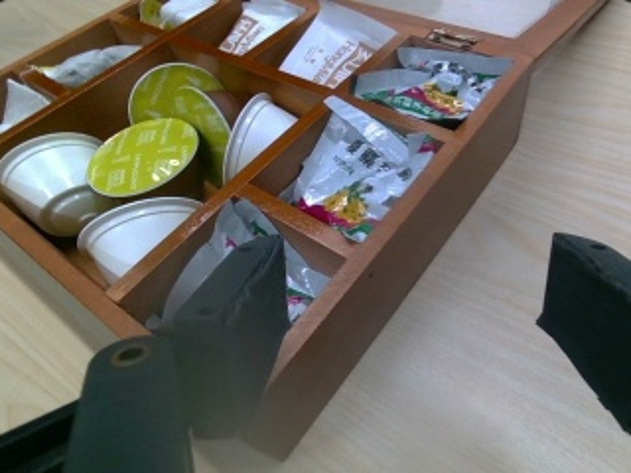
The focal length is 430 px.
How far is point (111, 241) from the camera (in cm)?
16.4
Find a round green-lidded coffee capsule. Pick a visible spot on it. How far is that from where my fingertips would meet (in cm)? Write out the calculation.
Where the fingertips would meet: at (413, 261), depth ≈ 11.2 cm
Round green-lidded coffee capsule: at (144, 156), depth ≈ 20.0 cm
Ahead = object depth - fingertip depth = 20.0 - 11.2 = 8.8 cm
Right of the fingertips ≈ -11.9 cm
Down from the fingertips ≈ -4.4 cm
Total distance = √(ahead² + right² + down²) = √(8.8² + (-11.9)² + (-4.4)²) = 15.4 cm
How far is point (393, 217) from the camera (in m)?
0.15
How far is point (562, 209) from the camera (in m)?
0.21
